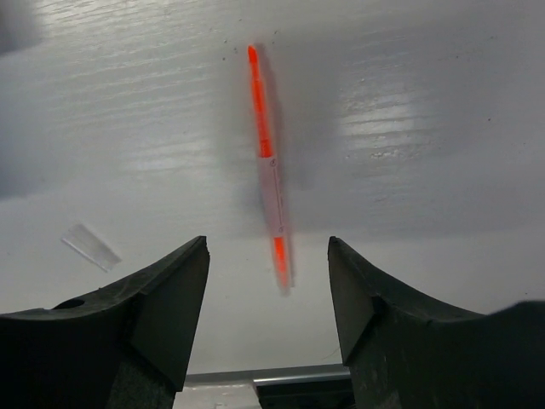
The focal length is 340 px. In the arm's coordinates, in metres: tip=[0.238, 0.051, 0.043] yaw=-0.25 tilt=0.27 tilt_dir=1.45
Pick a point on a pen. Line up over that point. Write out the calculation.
Pen: pixel (268, 163)
Spot straight below the gripper: (271, 204)
Offset right in the picture ~ -0.001 m
Offset up in the picture ~ 0.025 m
Picture right, in the arm's axes = (cos(yaw), sin(yaw)) = (cos(-0.25), sin(-0.25)) = (0.969, -0.247)
Picture up, in the arm's axes = (-sin(yaw), cos(yaw)) = (0.247, 0.969)
Move = offset right * picture right + offset up * picture up = -0.001 * (0.969, -0.247) + 0.025 * (0.247, 0.969) = (0.005, 0.024) m
Goal = tip + move = (0.238, 0.051) + (0.005, 0.024) = (0.243, 0.075) m
Distance to move = sqrt(0.005**2 + 0.024**2) = 0.025 m
Lined up before moving (within 0.02 m)? 0.025 >= 0.02, so no
